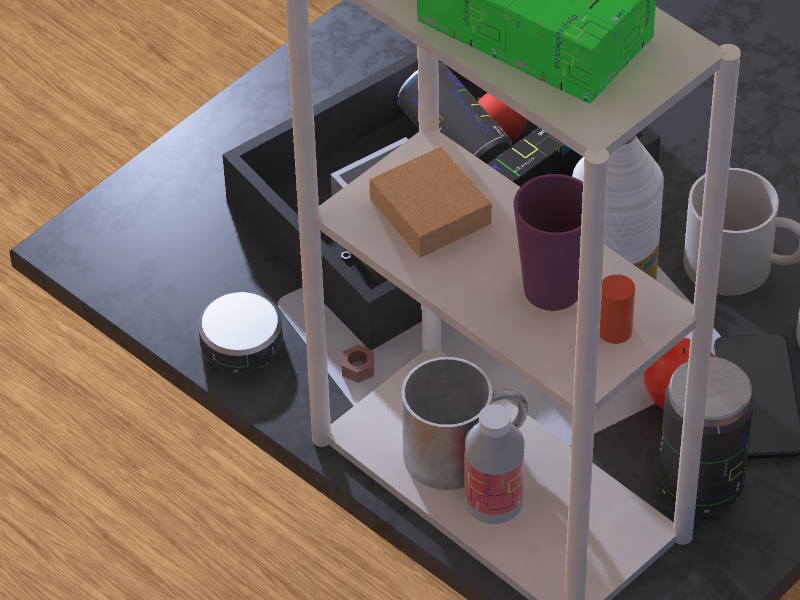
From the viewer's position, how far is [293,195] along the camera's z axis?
10.257ft

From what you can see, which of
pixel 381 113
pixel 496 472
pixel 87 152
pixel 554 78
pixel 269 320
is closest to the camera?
pixel 554 78

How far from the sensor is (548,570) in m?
2.787

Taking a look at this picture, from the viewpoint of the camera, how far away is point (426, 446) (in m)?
2.809

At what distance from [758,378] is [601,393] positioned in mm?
464

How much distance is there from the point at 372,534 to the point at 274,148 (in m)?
0.845

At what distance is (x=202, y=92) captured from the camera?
4334mm

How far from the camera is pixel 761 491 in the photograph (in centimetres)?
286.1

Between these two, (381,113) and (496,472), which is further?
(381,113)

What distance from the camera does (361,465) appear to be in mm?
2879

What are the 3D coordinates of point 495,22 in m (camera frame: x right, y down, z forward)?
(0.075, -0.219, 2.305)

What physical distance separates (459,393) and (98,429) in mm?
1147

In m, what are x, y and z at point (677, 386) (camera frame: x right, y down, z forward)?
(0.262, 0.082, 2.759)

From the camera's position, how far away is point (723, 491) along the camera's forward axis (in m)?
2.818

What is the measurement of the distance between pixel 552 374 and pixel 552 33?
37.7 cm

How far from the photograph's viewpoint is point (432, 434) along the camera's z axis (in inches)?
109.87

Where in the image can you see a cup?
(550, 239)

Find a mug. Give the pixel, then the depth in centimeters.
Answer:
(446, 417), 290.2 centimeters

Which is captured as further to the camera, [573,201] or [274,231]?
[274,231]
